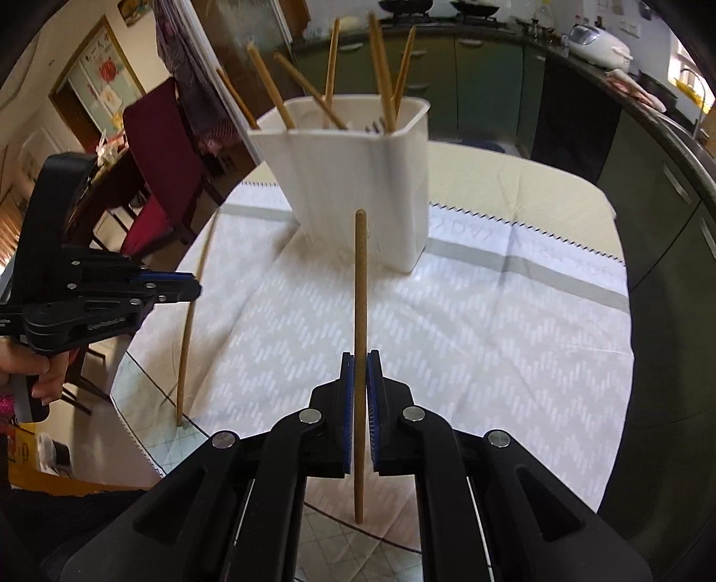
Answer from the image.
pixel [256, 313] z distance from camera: 29.2 cm.
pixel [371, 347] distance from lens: 24.6 cm.
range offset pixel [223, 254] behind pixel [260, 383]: 10.2 cm.
